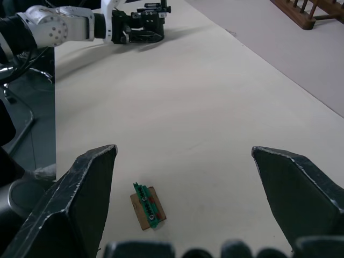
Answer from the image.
> Next: pixel (x=312, y=85) or the small green block at (x=146, y=206), which is closer to the camera?
small green block at (x=146, y=206)
> Depth to pixel (x=295, y=84), please. Use inches.
13.6
> Using depth, how far is the small green block at (x=146, y=206) from pixel (x=92, y=23)? Use inches.
14.3
> I want to know how far pixel (x=9, y=27) is from the camera. Use inches.
12.8
> Pixel (x=65, y=69) or pixel (x=160, y=217): which one is farther away from the camera?
pixel (x=65, y=69)
> Measure how far pixel (x=65, y=69) and pixel (x=295, y=84) are from each other. Use inches.
17.0
> How far is pixel (x=9, y=27) to pixel (x=160, y=217)? Use inches.
14.2
